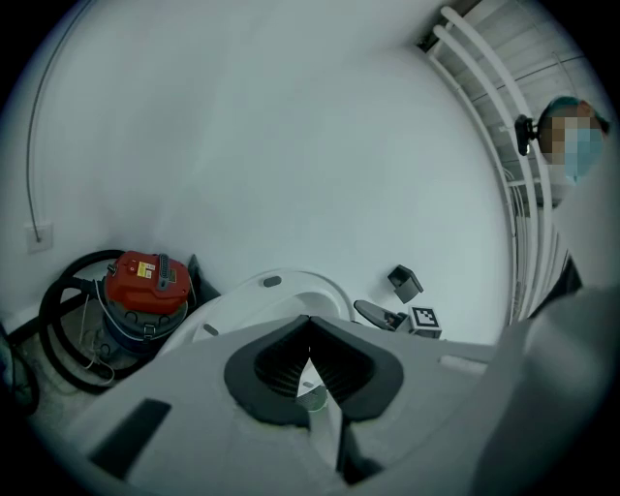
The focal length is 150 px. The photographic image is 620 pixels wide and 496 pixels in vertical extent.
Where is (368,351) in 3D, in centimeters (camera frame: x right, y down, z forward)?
(2.9, 5.2, 6.0)

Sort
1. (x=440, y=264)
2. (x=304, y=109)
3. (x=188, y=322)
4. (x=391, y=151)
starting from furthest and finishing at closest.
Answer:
(x=440, y=264)
(x=391, y=151)
(x=304, y=109)
(x=188, y=322)

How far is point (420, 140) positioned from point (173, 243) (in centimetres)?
147.8

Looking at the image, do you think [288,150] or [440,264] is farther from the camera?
[440,264]

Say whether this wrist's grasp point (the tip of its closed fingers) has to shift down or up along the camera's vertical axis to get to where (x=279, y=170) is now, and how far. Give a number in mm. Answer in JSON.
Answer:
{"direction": "up", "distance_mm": 381}

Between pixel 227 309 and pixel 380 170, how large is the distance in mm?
823

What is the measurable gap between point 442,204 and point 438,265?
0.393 metres

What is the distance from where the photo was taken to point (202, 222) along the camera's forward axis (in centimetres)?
60.4

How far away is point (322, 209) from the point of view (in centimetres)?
64.7

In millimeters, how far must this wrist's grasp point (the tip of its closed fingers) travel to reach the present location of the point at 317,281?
261

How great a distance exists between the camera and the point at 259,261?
663mm

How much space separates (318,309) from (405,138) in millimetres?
943

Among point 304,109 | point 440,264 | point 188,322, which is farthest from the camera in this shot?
point 440,264

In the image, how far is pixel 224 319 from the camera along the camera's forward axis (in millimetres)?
297

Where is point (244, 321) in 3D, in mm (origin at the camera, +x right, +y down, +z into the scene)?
(-159, 186, 318)

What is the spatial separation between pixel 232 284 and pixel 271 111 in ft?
2.820

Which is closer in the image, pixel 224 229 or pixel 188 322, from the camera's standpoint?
pixel 188 322

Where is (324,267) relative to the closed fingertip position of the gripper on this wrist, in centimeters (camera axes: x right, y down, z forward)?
(6.2, 5.6, 58.8)

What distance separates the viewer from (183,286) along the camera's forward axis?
0.421 metres

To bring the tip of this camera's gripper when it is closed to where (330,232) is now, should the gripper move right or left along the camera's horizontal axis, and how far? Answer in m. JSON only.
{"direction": "right", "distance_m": 0.090}

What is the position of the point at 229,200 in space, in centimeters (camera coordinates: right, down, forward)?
(-36.5, -20.5, 60.0)

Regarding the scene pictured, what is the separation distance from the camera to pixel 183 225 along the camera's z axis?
0.594 meters

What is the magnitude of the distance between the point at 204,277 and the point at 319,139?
0.816 m

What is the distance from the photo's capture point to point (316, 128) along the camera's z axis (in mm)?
572

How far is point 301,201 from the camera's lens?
0.632 meters

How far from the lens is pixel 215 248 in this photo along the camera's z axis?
632mm

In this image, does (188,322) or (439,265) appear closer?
(188,322)
